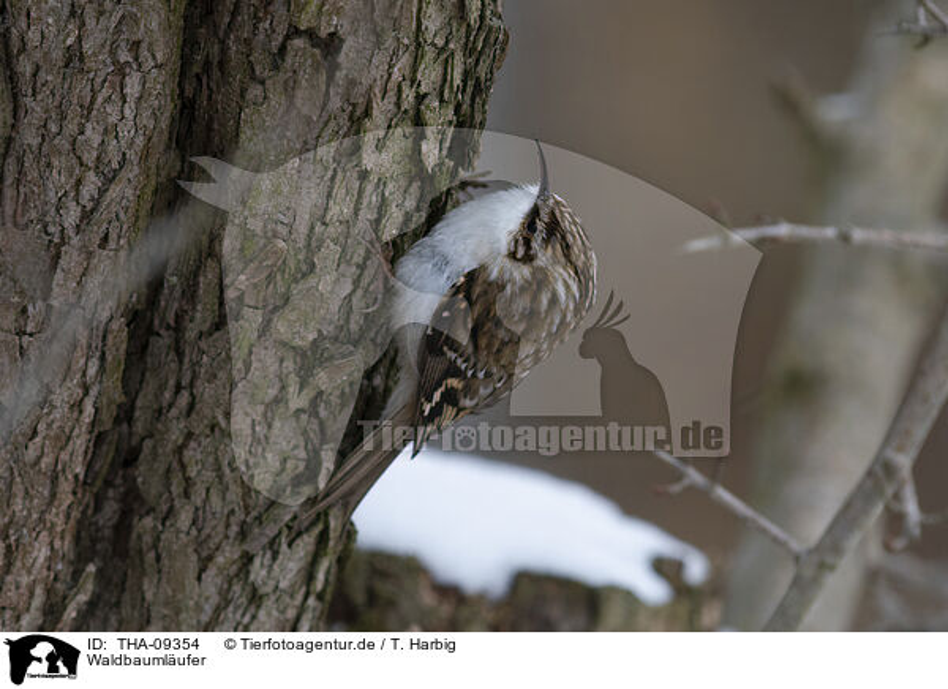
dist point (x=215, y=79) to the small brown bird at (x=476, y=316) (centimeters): 8.7
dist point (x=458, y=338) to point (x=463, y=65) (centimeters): 6.9
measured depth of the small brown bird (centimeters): 31.9
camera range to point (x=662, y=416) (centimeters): 34.1
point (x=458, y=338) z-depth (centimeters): 31.8
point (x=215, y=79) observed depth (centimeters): 28.2
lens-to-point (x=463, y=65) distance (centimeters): 29.0
